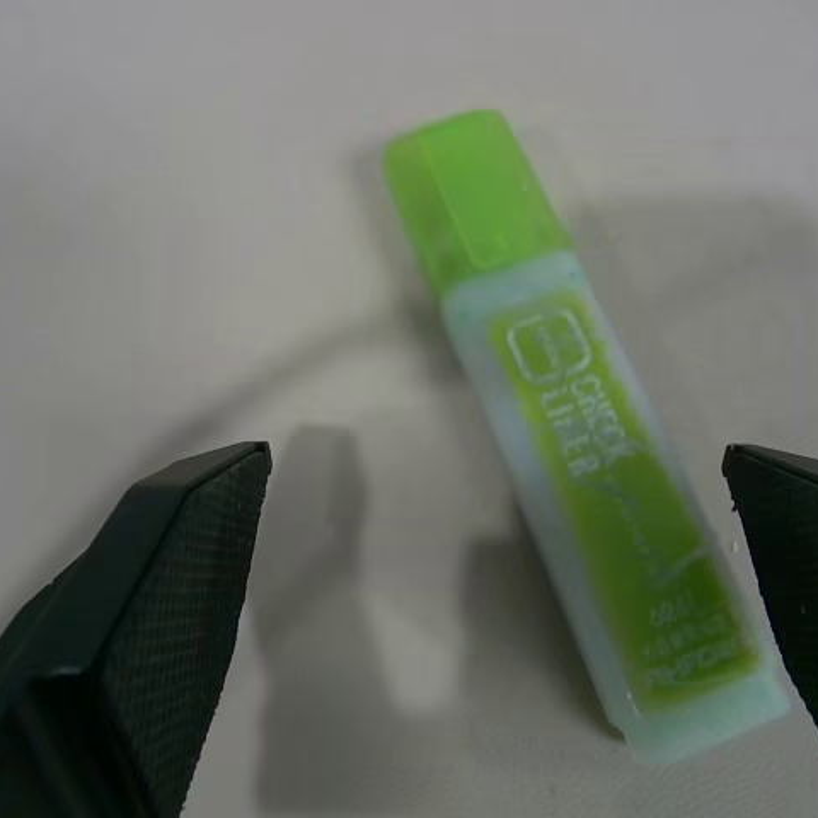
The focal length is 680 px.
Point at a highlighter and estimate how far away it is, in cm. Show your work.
Location: (587, 495)
Edge pixels: (442, 122), (712, 744)
Apparent size = sqrt((712 - 442)**2 + (744 - 122)**2) = 678 px
Physical size ~ 10.6 cm
Distance from the camera = focal length * physical size / apparent size = 680 * 10.6 / 678 = 10.6 cm
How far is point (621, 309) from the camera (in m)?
0.125
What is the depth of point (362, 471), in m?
0.117
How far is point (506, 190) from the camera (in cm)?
11.4
